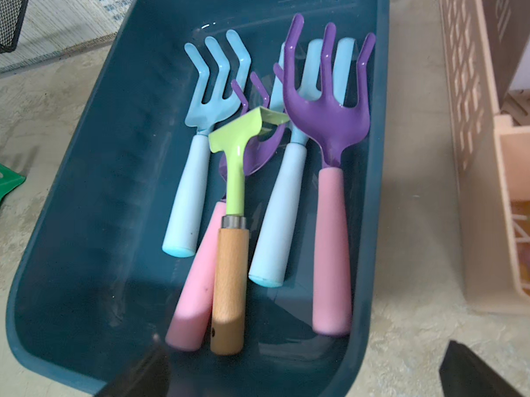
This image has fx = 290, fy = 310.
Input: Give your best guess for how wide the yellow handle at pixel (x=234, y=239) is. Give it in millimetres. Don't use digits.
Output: Twenty-two millimetres.
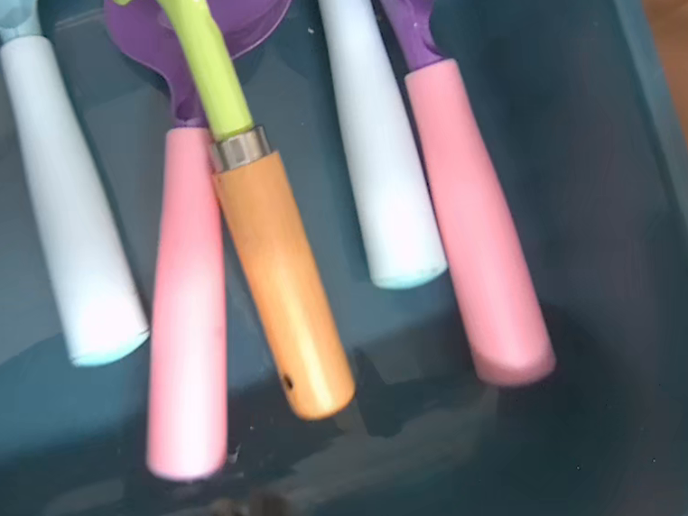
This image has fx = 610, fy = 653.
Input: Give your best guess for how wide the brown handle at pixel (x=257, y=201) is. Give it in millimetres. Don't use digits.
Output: Twenty millimetres.
